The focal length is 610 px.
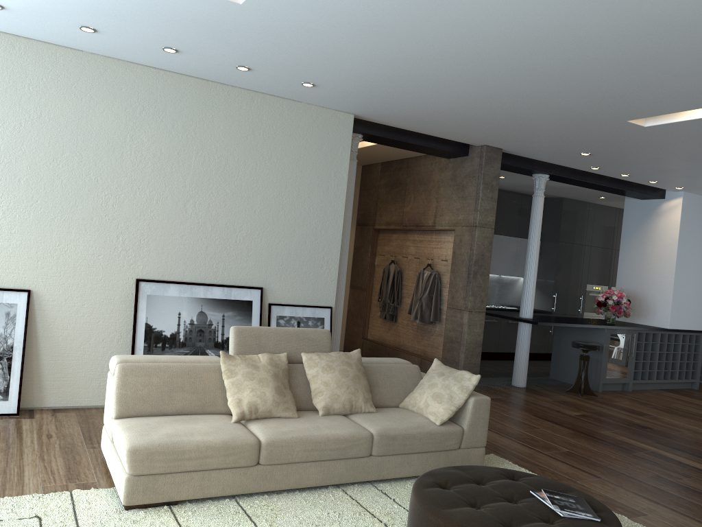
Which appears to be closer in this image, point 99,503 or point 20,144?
point 99,503

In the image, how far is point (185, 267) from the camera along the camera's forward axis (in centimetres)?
556

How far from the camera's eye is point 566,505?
3.05 m

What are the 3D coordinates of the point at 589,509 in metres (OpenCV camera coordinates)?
(1.20, 1.23, 3.05)

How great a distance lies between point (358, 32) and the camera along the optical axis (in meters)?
4.02

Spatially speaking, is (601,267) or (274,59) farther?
(601,267)

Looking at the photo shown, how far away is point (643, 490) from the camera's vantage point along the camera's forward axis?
4543 millimetres

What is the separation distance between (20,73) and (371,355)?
19.2 ft

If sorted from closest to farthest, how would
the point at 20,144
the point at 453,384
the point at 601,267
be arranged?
the point at 453,384 → the point at 20,144 → the point at 601,267

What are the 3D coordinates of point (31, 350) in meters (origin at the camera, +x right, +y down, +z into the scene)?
(-2.62, 0.71, 5.00)

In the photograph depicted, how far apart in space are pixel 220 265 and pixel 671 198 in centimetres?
709

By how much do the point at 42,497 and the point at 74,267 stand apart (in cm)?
226

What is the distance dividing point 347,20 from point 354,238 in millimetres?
6002

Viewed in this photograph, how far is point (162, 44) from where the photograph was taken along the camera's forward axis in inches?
184

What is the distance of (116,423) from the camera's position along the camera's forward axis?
3.68 meters

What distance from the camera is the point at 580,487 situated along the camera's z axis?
4.48m

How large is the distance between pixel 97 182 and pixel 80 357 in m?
1.50

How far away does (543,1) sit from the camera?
3.29 meters

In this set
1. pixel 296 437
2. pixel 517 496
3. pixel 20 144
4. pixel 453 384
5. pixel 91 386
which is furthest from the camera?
pixel 91 386

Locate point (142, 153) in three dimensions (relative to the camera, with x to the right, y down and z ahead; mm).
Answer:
(-1824, -965, 5330)

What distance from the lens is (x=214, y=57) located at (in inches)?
192

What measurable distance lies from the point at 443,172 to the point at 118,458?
5.50m

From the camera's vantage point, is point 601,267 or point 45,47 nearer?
point 45,47
